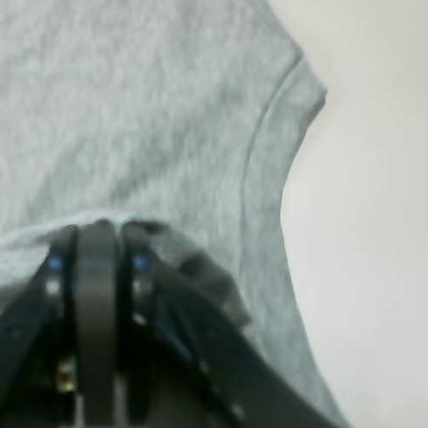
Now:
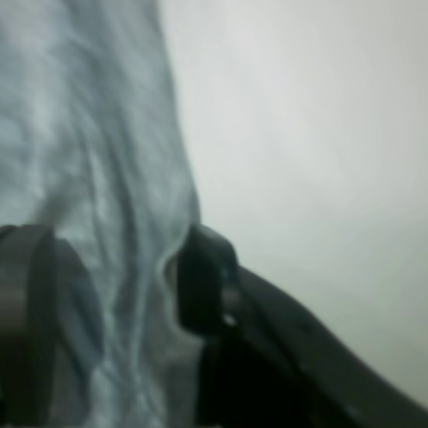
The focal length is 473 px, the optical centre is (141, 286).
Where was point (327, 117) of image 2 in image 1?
out of view
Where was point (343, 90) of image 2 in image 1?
out of view
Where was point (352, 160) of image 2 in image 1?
out of view
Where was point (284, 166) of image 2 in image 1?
out of view
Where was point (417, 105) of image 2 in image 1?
out of view
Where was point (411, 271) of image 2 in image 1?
out of view
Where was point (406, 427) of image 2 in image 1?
on the gripper
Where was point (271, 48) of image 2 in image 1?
out of view
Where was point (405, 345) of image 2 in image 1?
out of view
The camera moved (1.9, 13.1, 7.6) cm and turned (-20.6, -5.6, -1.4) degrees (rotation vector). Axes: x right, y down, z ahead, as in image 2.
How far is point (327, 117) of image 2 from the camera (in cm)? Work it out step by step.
Same point in image 1: out of view, so can't triangulate
Depth ~ 12.1 cm
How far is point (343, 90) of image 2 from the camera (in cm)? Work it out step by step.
Same point in image 1: out of view, so can't triangulate
Depth ~ 12.0 cm
